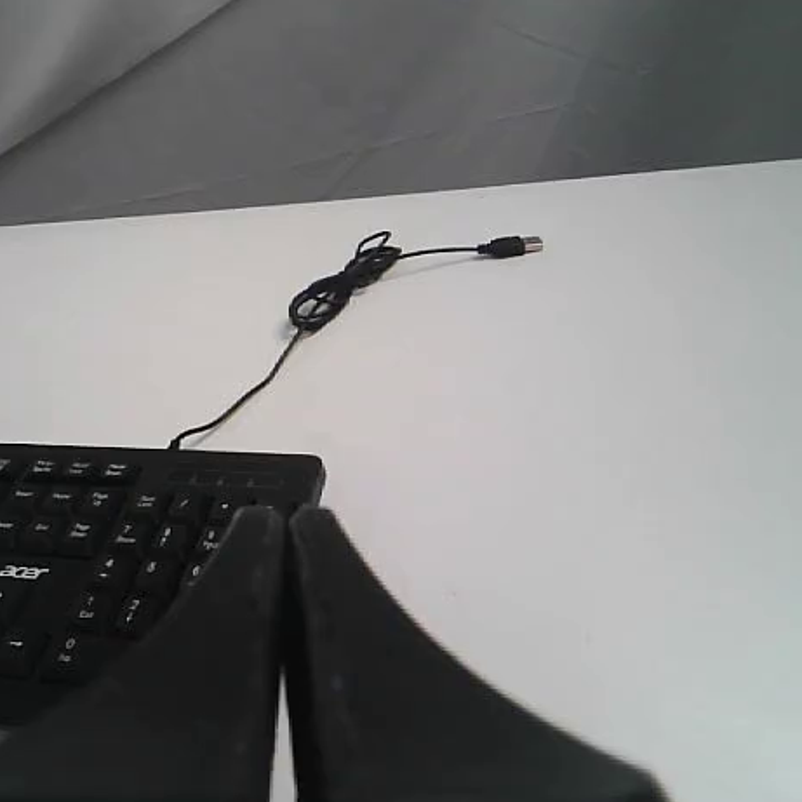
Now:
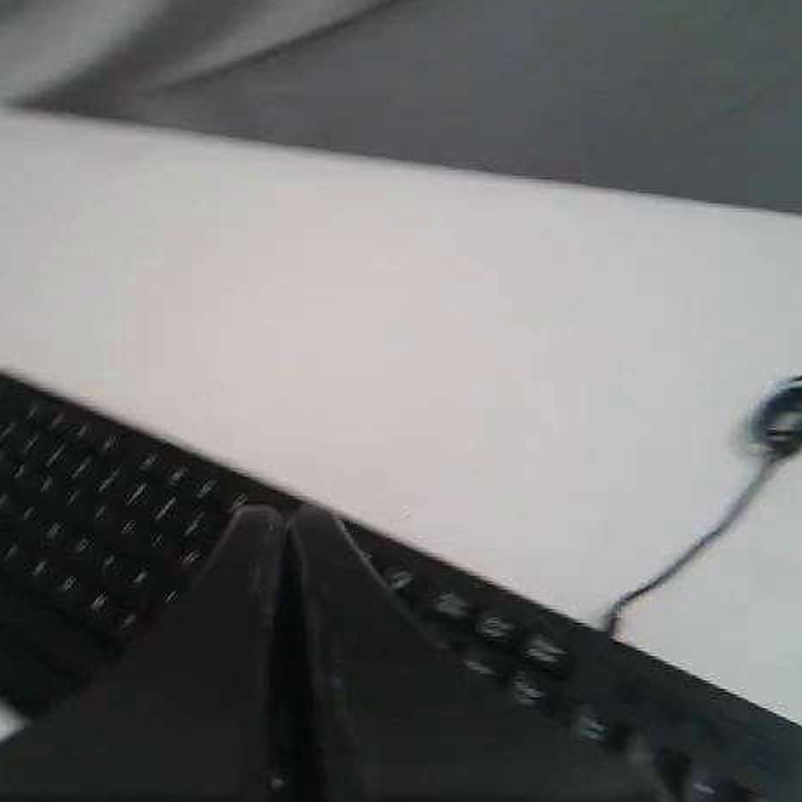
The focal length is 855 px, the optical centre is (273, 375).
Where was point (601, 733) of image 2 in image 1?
[153, 502]
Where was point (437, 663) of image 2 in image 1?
on the gripper
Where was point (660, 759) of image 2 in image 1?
[196, 503]
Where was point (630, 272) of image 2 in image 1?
[213, 257]
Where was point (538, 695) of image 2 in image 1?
[107, 496]
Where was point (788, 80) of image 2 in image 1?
[359, 155]
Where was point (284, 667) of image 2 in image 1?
on the gripper
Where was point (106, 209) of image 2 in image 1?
out of view
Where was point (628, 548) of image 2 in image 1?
[199, 410]
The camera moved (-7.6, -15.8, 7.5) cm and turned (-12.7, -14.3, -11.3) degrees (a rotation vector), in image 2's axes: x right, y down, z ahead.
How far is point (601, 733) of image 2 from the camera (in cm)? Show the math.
Match in image 1: (153, 502)
Lens distortion: small
With the camera's turn undone = (153, 502) rotated by (12.7, 14.3, 11.3) degrees = (364, 307)
Disparity in y = 307 - 733 = -426 px
Pixels from centre = 307 - 375 = -68 px
Depth = (focal length * move down - pixels from centre * move ahead) / disparity = (855 * (-15.8) - (-68) * 7.5) / (-426) = (-13509 - (-510)) / (-426) = -12999 / (-426) = 30.5 cm
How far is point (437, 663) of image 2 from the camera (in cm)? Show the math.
Match in image 1: it moves with the camera, so can't triangulate
Depth by eye ≈ 7.6 cm
